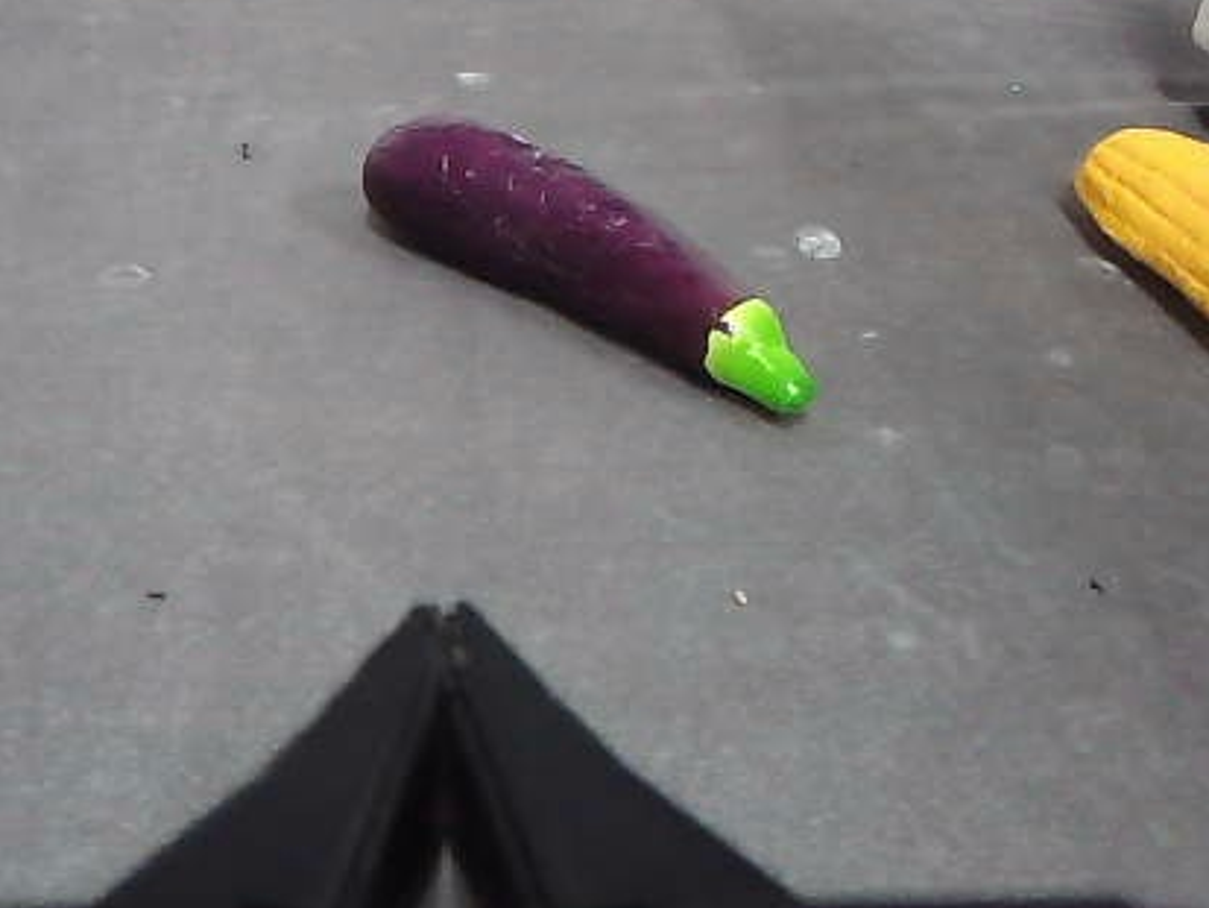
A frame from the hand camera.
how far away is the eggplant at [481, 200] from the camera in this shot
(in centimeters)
40.6 cm.
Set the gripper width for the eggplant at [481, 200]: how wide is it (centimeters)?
3.9 cm.
